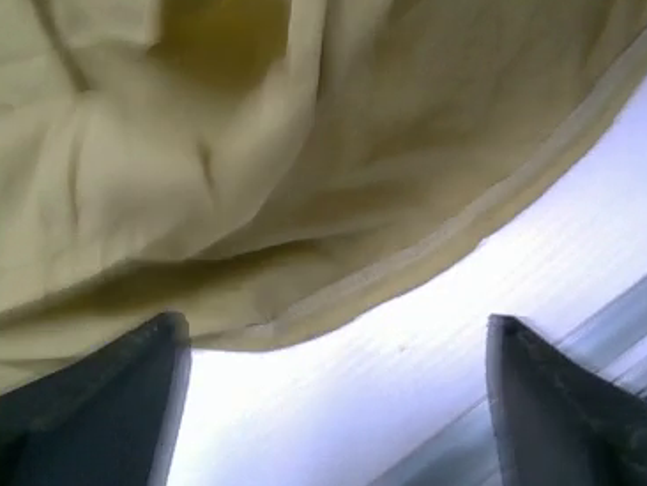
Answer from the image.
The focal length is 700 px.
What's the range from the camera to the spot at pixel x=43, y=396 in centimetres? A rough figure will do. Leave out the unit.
10
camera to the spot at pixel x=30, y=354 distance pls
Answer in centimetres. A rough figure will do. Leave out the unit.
26
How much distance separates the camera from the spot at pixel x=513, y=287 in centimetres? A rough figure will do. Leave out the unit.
28
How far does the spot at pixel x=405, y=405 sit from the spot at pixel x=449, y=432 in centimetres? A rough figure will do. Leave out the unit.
2
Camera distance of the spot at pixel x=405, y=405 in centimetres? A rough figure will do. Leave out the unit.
28
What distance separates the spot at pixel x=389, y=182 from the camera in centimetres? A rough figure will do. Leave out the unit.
28
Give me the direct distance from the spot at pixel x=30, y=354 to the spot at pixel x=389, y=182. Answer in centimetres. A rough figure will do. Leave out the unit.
15
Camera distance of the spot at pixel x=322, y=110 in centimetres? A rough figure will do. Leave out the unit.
27
